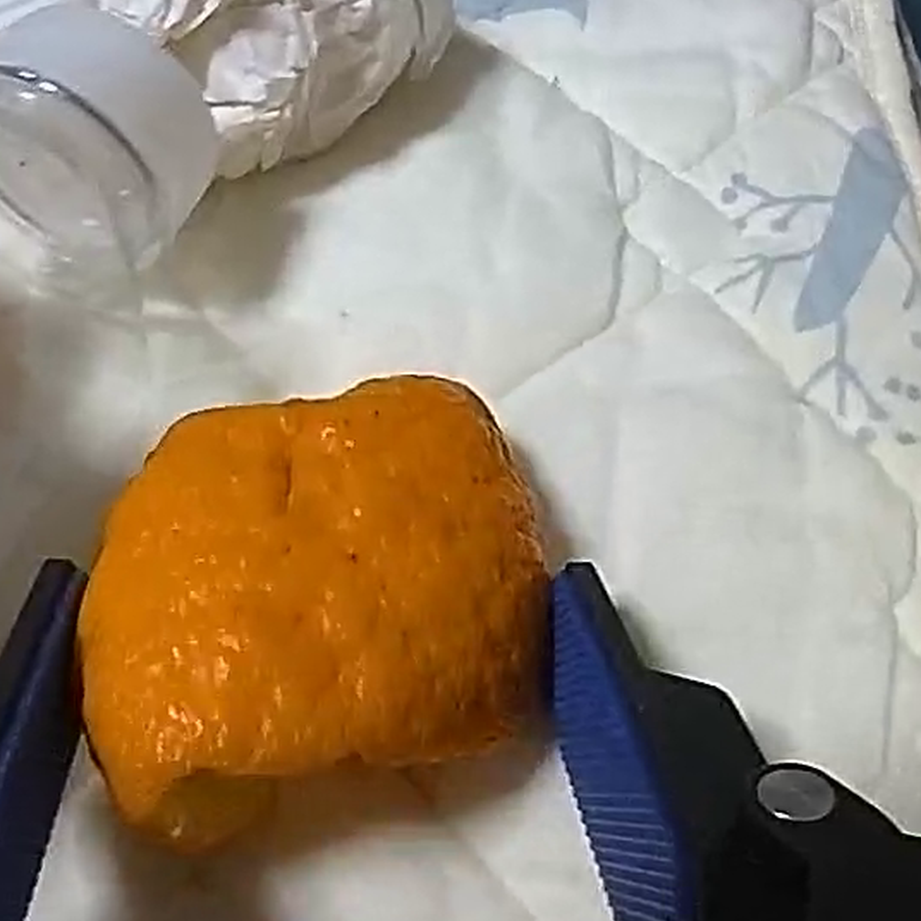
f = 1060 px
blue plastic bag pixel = not visible
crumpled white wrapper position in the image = (292, 2)
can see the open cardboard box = no
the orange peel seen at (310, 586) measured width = 5.1 cm
